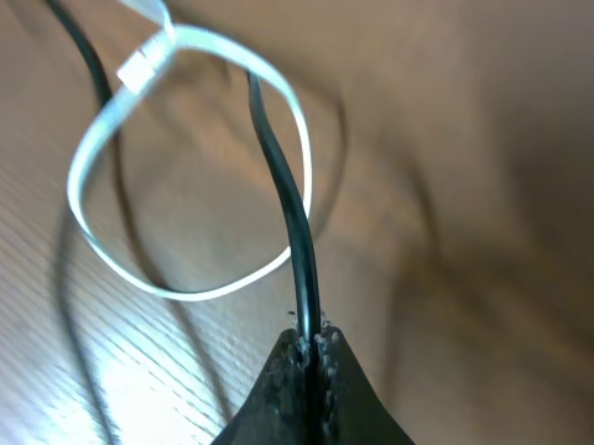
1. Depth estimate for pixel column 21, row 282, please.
approximately 0.187 meters
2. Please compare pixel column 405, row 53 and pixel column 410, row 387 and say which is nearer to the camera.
pixel column 410, row 387
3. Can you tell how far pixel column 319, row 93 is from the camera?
approximately 0.194 meters
